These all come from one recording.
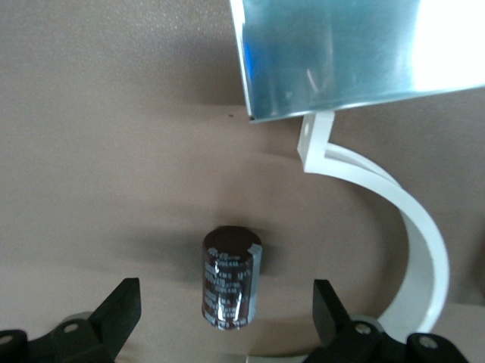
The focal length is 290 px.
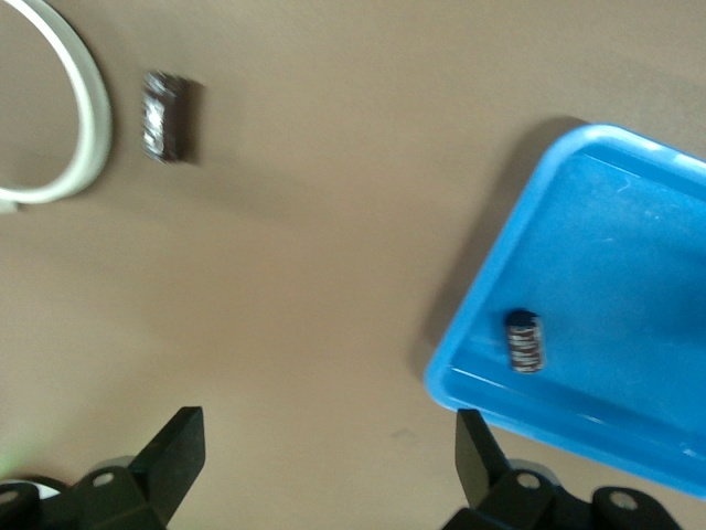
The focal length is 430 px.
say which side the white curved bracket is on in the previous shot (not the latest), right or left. Right.
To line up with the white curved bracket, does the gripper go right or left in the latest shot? Left.
